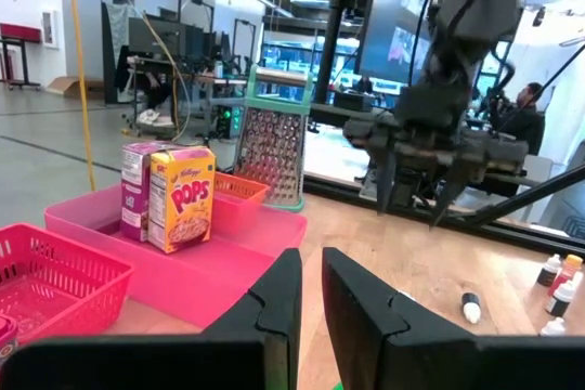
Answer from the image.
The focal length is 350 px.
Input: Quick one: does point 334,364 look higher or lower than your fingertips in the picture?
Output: Lower
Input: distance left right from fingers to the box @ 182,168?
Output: 12.3 cm to the left
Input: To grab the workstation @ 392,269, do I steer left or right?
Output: Right
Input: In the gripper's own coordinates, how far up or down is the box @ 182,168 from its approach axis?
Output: 5.4 cm down
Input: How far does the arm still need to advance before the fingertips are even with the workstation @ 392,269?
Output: 33.3 cm
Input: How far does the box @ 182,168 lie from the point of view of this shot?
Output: 41.9 cm
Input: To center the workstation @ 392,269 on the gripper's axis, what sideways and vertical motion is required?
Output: 15.2 cm to the right; 20.5 cm down
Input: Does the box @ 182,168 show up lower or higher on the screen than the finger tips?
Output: Higher
